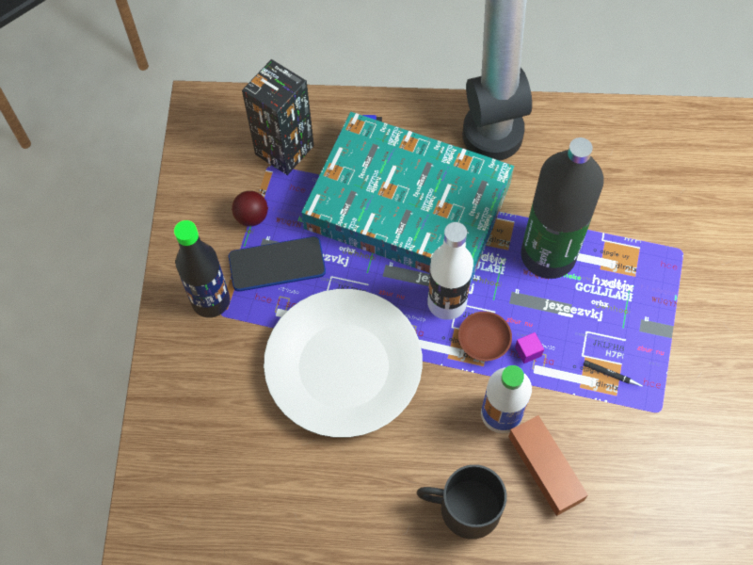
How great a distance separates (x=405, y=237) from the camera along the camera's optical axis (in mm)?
1648

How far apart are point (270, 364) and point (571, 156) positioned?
534mm

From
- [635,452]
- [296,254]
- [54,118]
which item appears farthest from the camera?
[54,118]

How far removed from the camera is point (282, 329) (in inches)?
63.95

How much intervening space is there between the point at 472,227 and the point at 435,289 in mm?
139

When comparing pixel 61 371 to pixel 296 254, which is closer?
pixel 296 254

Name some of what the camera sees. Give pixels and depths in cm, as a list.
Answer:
- plate (343, 363): 161.8 cm

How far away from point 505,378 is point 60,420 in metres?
1.433

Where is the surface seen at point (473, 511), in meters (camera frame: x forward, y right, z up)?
(1.523, 0.137, -0.323)

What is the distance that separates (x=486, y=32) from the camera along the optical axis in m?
1.556

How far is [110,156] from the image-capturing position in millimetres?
2833

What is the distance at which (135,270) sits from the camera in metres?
2.692

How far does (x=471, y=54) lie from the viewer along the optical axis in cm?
296.2

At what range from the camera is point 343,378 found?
63.32 inches

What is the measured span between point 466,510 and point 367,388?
23.0 cm

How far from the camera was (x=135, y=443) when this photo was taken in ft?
5.163

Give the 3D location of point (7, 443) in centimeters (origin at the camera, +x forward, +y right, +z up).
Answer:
(250.7, -85.6, -37.4)

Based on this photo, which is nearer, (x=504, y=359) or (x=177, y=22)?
(x=504, y=359)
